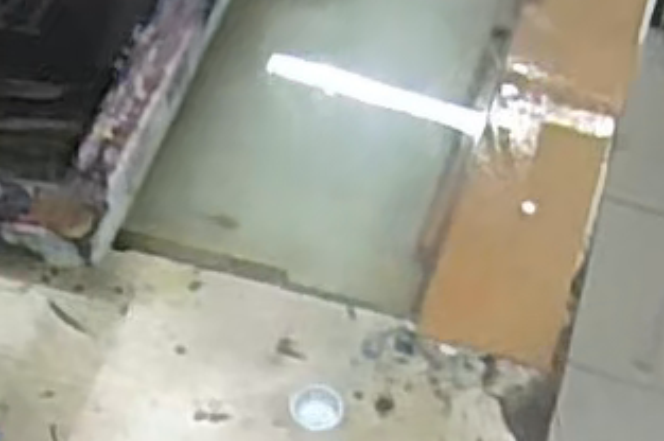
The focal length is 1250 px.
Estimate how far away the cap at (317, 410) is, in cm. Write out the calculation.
Edge pixels: (289, 407), (344, 407)
True span ≈ 3.0 cm
Span in pixels = 344 − 289 = 55 px
Distance from the camera = focal length × true span ÷ span in pixels = 1250 × 3.0 ÷ 55 = 68.2 cm
